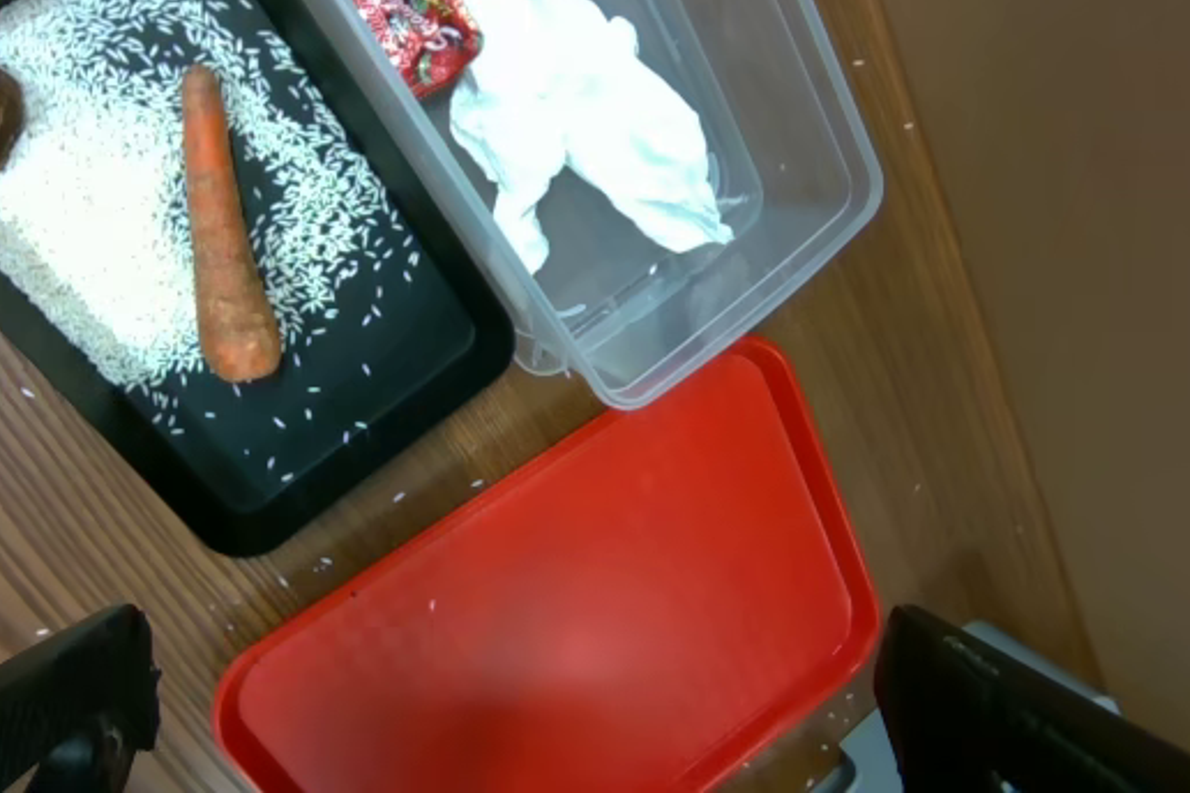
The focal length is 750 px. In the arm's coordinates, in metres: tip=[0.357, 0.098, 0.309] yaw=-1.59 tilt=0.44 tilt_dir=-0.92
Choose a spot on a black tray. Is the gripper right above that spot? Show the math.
Black tray: pixel (434, 351)
Where the gripper would land: (310, 335)
Gap right in the image: about 0.066 m
Gap up in the image: about -0.011 m
Image right, in the arm's axes = (cos(yaw), sin(yaw)) = (cos(-1.59), sin(-1.59)) = (-0.019, -1.000)
Image up, in the arm's axes = (-sin(yaw), cos(yaw)) = (1.000, -0.019)
Move = gap right * image right + gap up * image up = 0.066 * (-0.019, -1.000) + (-0.011) * (1.000, -0.019) = (-0.012, -0.066) m
New position = tip + move = (0.357, 0.098) + (-0.012, -0.066) = (0.345, 0.032) m
Distance to move = sqrt((-0.012)^2 + (-0.066)^2) = 0.067 m
Lined up (within 0.02 m)? 0.067 >= 0.02, so no
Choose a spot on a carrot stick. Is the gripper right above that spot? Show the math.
Carrot stick: pixel (238, 344)
Where the gripper would land: (310, 335)
Gap right in the image: about -0.034 m
Gap up in the image: about 0.002 m
Image right, in the arm's axes = (cos(yaw), sin(yaw)) = (cos(-1.59), sin(-1.59)) = (-0.019, -1.000)
Image up, in the arm's axes = (-sin(yaw), cos(yaw)) = (1.000, -0.019)
Move = gap right * image right + gap up * image up = -0.034 * (-0.019, -1.000) + 0.002 * (1.000, -0.019) = (0.003, 0.034) m
New position = tip + move = (0.357, 0.098) + (0.003, 0.034) = (0.360, 0.132) m
Distance to move = sqrt(0.003^2 + 0.034^2) = 0.034 m
Lined up (within 0.02 m)? 0.034 >= 0.02, so no
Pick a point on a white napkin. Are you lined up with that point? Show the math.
White napkin: pixel (561, 102)
Where the gripper would land: (310, 335)
Gap right in the image: about 0.124 m
Gap up in the image: about 0.118 m
Image right, in the arm's axes = (cos(yaw), sin(yaw)) = (cos(-1.59), sin(-1.59)) = (-0.019, -1.000)
Image up, in the arm's axes = (-sin(yaw), cos(yaw)) = (1.000, -0.019)
Move = gap right * image right + gap up * image up = 0.124 * (-0.019, -1.000) + 0.118 * (1.000, -0.019) = (0.116, -0.126) m
New position = tip + move = (0.357, 0.098) + (0.116, -0.126) = (0.473, -0.028) m
Distance to move = sqrt(0.116^2 + (-0.126)^2) = 0.171 m
Lined up (within 0.02 m)? 0.171 >= 0.02, so no
